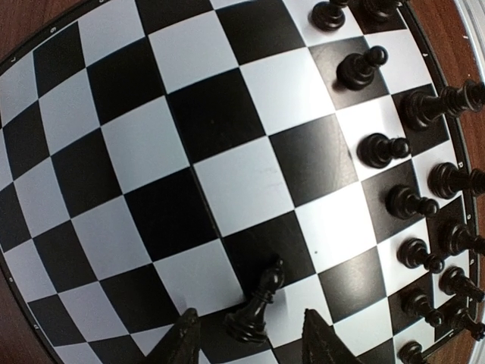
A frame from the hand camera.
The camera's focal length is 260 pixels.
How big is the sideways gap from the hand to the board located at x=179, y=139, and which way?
3.0 cm to the left
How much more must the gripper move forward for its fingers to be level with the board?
About 3.4 cm
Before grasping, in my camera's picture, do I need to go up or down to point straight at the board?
Up
